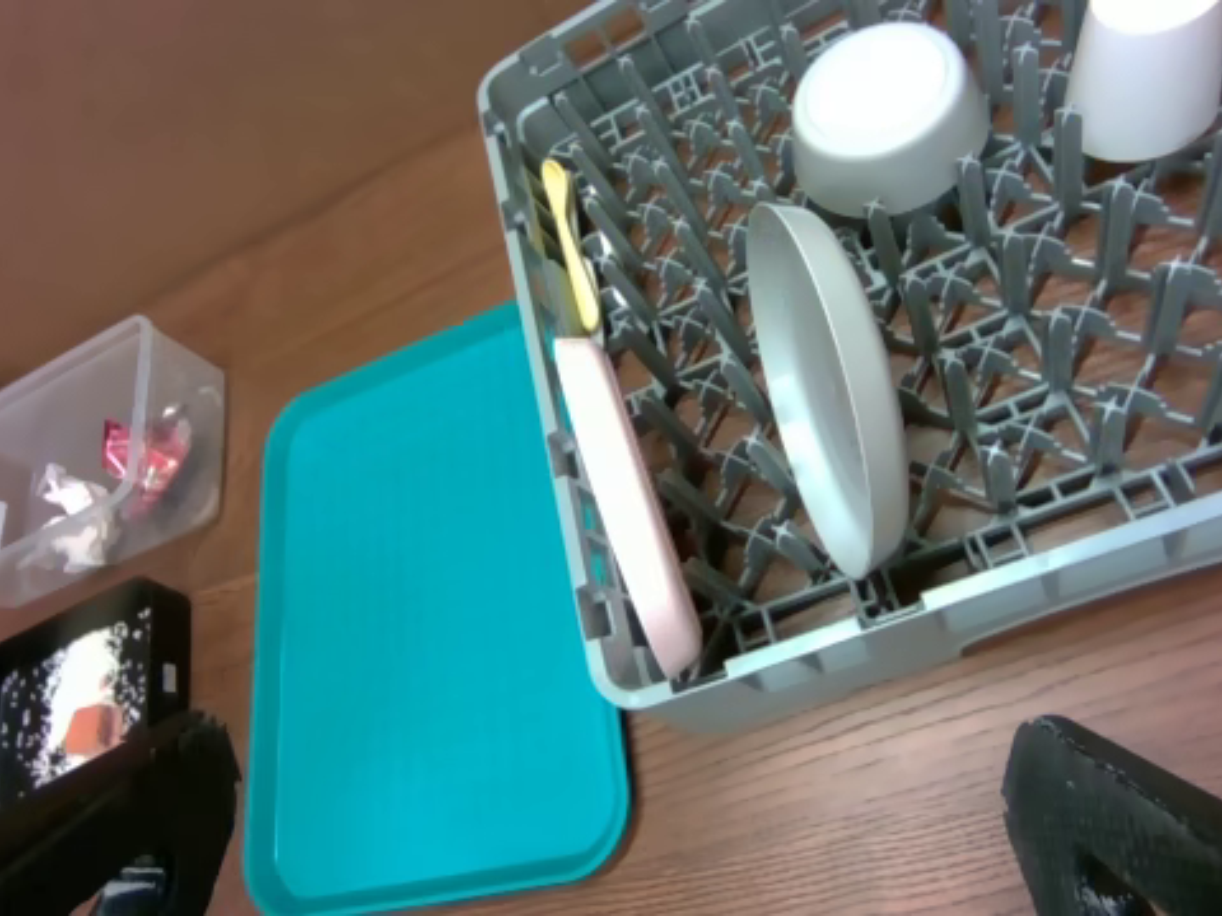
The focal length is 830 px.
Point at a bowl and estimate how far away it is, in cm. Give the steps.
Location: (894, 115)
Opposite edges: (794, 126), (984, 110)
Apparent size = √((984 - 794)² + (126 - 110)²) = 191 px
Actual size ≈ 10.6 cm
Distance from the camera = focal length · actual size / apparent size = 830 · 10.6 / 191 = 46.1 cm
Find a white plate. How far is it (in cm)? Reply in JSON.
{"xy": [632, 522], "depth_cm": 34.2}
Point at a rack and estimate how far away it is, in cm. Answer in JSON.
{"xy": [1034, 589], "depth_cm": 35.6}
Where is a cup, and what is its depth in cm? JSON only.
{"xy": [1149, 77], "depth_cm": 40.8}
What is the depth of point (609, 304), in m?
0.59
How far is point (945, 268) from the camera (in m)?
0.51
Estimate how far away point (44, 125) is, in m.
0.72
